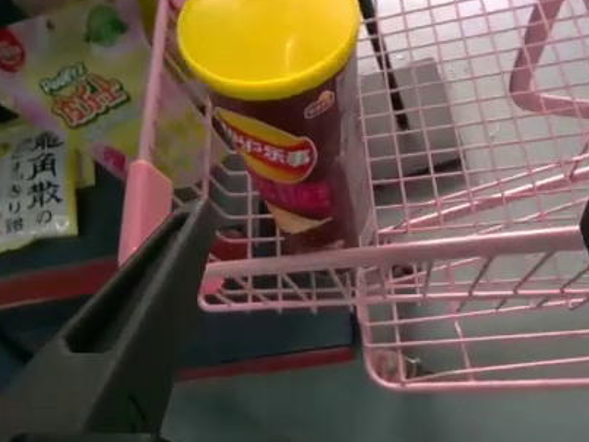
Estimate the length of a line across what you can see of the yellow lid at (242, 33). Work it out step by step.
True size ≈ 6.7 cm
Edge pixels: (179, 33), (357, 33)
Size in pixels = 357 − 179 = 178 px
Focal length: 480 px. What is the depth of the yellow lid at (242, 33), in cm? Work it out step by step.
Depth = focal length × true size / size in pixels = 480 × 6.7 / 178 = 18.1 cm
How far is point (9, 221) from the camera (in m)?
0.56
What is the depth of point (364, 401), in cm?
88.9
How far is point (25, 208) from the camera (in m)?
0.56
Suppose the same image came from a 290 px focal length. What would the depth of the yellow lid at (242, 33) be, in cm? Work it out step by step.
Depth = focal length × true size / size in pixels = 290 × 6.7 / 178 = 10.9 cm
